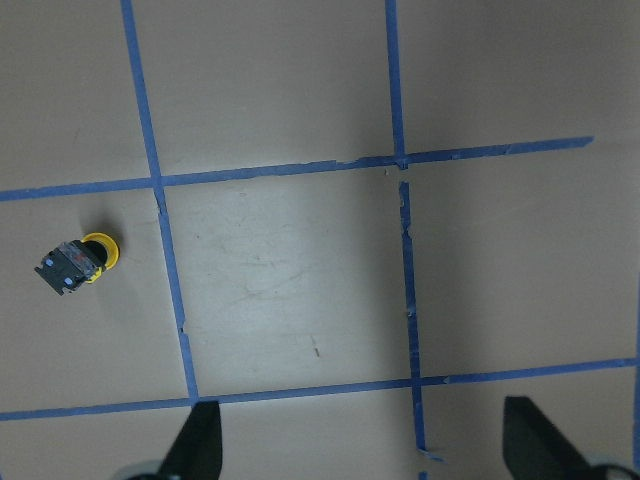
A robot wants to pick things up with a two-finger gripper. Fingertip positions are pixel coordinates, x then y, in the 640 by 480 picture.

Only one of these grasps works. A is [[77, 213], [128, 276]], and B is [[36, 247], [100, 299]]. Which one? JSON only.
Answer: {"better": "B", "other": "slips"}

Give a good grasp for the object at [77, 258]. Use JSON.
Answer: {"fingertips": [[78, 225], [78, 299]]}

